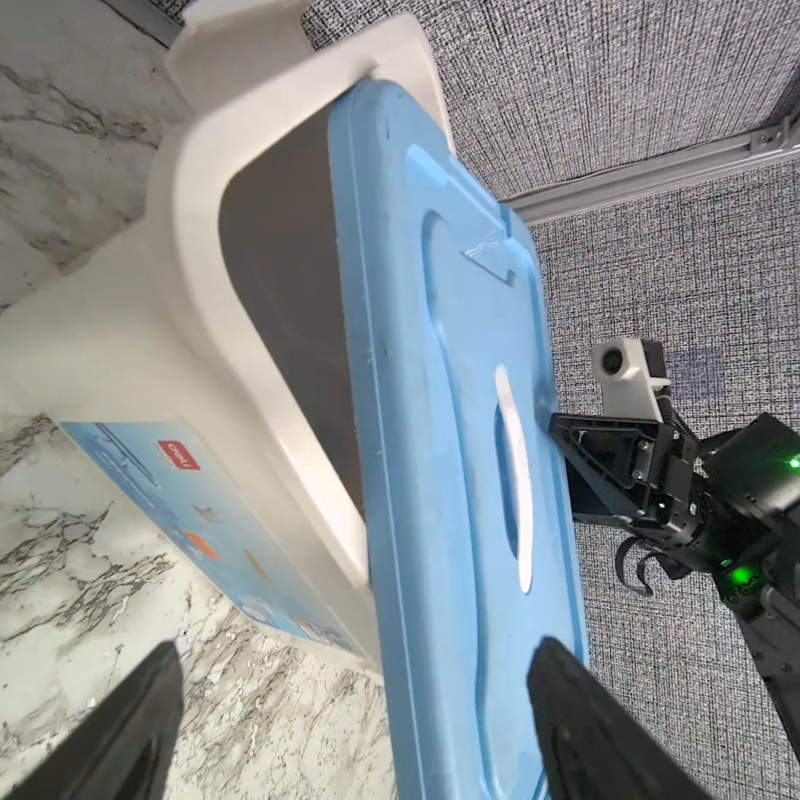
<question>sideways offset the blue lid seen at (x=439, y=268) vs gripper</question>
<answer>3.5 cm right</answer>
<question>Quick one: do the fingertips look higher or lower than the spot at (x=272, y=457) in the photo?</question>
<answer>lower</answer>
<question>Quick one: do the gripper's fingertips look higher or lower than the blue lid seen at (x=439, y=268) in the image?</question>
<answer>lower</answer>
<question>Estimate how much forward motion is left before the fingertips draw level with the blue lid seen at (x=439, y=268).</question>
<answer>11.3 cm</answer>
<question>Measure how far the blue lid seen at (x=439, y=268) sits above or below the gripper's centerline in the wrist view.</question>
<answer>5.7 cm up</answer>
